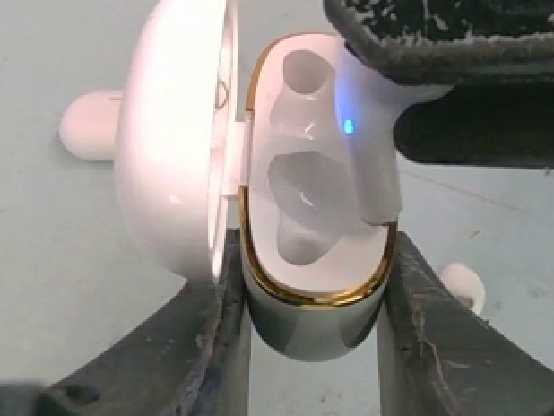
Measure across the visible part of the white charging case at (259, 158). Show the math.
Real size ≈ 4.6 cm
Opposite edges: (133, 53), (390, 268)
Size in the image = sqrt((390 - 133)^2 + (268 - 53)^2) = 335 px
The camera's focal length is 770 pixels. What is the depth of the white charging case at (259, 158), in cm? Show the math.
Distance = focal length * real size / size in the image = 770 * 4.6 / 335 = 10.6 cm
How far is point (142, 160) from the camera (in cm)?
9.6
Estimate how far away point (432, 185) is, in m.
0.361
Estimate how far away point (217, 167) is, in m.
0.104
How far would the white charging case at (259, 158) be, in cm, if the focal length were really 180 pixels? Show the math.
Distance = focal length * real size / size in the image = 180 * 4.6 / 335 = 2.5 cm
